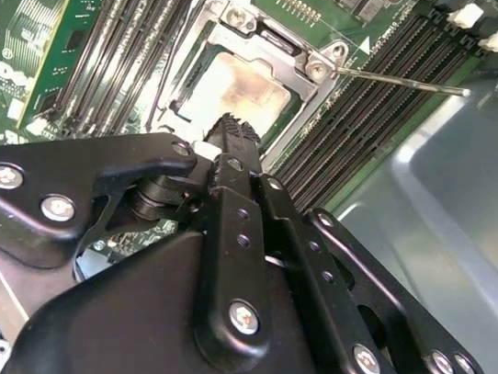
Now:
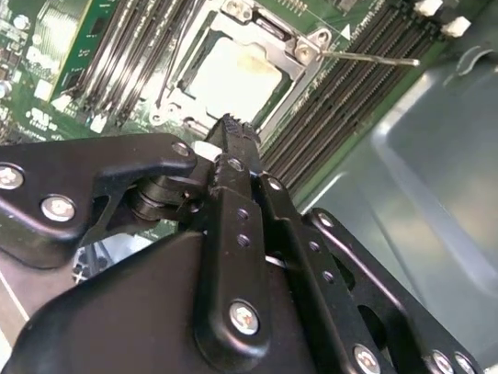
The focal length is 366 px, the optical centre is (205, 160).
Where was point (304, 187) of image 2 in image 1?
hidden
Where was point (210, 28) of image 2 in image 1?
[208, 41]
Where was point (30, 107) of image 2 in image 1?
[3, 129]
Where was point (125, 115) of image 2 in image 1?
hidden
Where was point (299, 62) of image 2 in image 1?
[310, 80]
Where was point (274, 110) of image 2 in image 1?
[281, 134]
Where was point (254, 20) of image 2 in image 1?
[258, 32]
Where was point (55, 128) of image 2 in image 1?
hidden
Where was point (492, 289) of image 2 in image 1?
out of view
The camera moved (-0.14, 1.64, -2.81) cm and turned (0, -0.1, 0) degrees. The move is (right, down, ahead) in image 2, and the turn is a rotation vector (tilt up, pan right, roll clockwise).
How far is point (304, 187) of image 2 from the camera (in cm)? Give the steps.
Match in image 1: hidden, so can't triangulate
Depth ≈ 25.3 cm
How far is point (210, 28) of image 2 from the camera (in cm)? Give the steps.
Match in image 1: (208, 41)
Lens distortion: small
Corrected for the turn = (208, 41) rotated by (0, 0.1, 0) degrees = (209, 41)
Disparity in y = 41 − 28 = 13 px
Pixels from centre = 41 − 160 = -119 px
Depth = (focal length × move down − pixels from centre × move ahead) / disparity = (366 × 1.64 − (-119) × (-2.81)) / 13 = (600.24 − 334.39) / 13 = 265.85 / 13 = 20.5 cm
